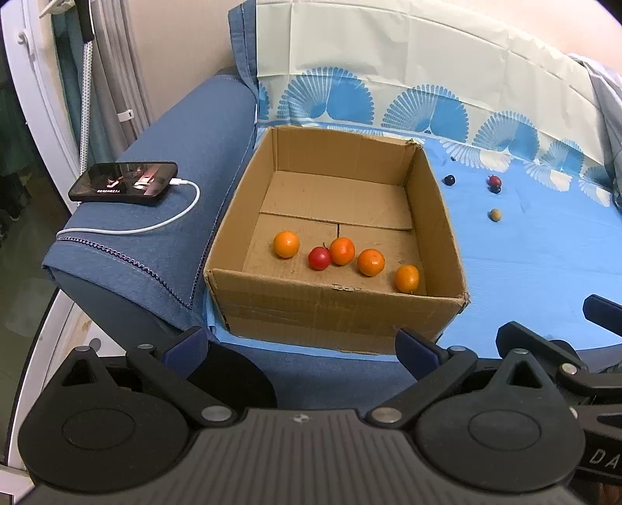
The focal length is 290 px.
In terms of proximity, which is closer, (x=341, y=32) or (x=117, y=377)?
(x=117, y=377)

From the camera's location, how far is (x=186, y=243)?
0.350 meters

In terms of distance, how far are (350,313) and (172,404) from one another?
0.831 ft

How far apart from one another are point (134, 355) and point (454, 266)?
1.071 ft

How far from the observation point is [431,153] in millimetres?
676

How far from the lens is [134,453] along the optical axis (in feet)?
0.133

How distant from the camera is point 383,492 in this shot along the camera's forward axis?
3.6cm

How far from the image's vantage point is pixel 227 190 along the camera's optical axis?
0.497m

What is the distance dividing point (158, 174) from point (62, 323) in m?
0.927

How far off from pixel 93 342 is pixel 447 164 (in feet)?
4.010

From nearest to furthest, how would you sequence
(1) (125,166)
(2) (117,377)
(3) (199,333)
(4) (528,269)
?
1. (2) (117,377)
2. (3) (199,333)
3. (1) (125,166)
4. (4) (528,269)

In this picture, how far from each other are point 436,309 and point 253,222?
302 mm

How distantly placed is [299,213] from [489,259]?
368 mm

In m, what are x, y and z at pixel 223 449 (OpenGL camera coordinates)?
(-0.016, -0.038, -0.047)

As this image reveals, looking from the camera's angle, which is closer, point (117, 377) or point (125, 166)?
point (117, 377)

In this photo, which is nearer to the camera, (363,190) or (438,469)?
(438,469)

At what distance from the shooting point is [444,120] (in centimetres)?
69.8

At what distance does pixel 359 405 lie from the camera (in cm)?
33.9

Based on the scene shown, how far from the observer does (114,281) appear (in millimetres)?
254

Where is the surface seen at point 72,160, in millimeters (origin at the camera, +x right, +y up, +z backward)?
(-854, 367, -768)

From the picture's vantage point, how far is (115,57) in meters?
0.608

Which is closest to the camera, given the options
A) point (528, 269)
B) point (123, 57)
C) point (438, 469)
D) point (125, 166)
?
point (438, 469)

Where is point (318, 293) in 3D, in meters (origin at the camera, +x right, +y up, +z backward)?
(0.014, -0.034, -0.284)
